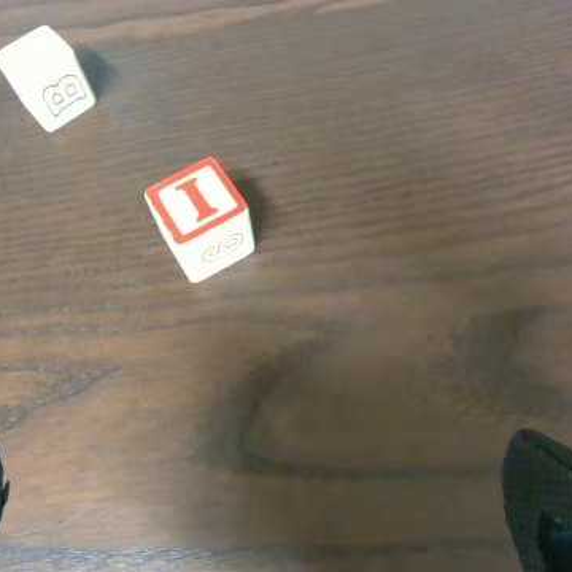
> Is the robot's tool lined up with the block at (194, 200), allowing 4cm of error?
yes
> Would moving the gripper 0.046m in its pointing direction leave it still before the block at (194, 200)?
yes
